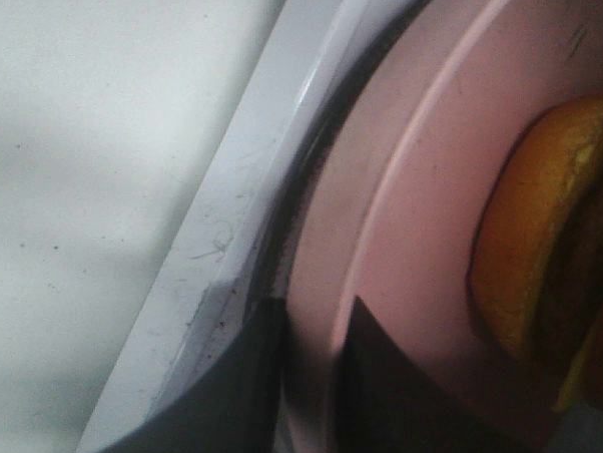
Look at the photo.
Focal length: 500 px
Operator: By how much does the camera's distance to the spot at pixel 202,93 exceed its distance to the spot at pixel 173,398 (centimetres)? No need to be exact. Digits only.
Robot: 3
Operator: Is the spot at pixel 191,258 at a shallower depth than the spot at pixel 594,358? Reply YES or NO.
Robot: YES.
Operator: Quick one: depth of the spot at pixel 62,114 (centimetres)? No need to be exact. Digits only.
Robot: 14
